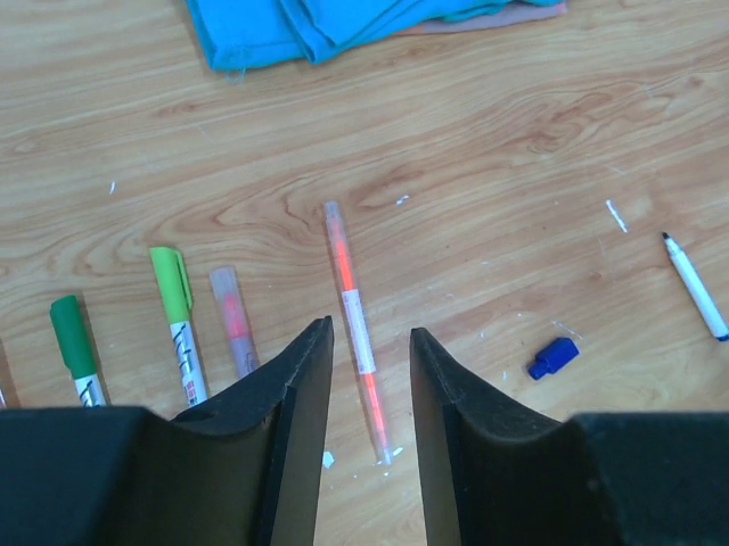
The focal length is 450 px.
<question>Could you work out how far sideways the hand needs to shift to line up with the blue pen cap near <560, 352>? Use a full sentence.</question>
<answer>Seen from the wrist camera, the blue pen cap near <560, 352> is offset from the fingertips by 4.6 in right.</answer>
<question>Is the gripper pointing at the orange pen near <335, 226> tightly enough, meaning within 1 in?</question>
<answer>Nope</answer>
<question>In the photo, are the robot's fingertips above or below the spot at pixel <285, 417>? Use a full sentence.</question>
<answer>In the photo, the robot's fingertips are above the spot at pixel <285, 417>.</answer>
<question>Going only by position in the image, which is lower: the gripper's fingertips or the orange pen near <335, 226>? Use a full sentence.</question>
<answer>In the image, the gripper's fingertips appear lower than the orange pen near <335, 226>.</answer>
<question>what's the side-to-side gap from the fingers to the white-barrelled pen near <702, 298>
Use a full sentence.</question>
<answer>The side-to-side move that centers the gripper on the white-barrelled pen near <702, 298> is 9.1 in right.</answer>
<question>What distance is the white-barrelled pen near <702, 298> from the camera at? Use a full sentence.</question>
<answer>The depth of the white-barrelled pen near <702, 298> is 12.1 in.</answer>
